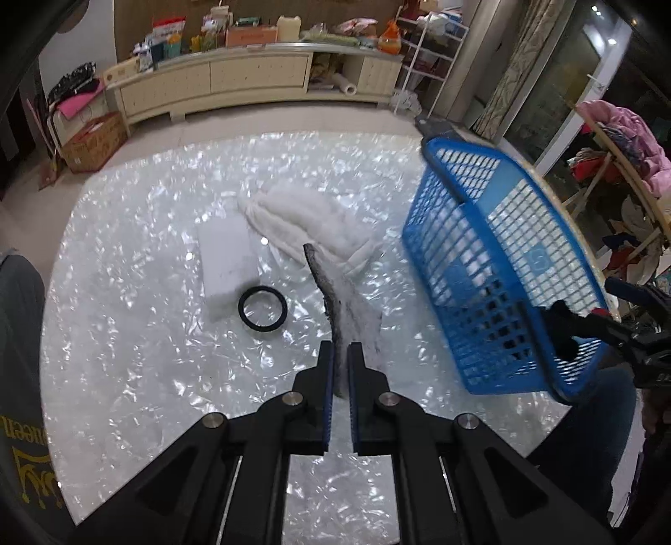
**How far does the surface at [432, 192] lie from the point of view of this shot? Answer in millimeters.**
223 mm

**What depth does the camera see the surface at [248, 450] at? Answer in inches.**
2.0 in

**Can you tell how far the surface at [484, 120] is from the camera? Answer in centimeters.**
152.0 cm

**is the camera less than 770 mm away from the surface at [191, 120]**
nope

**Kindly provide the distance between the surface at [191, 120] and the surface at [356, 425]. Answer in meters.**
1.634 m

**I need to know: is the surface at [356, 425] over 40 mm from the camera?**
yep

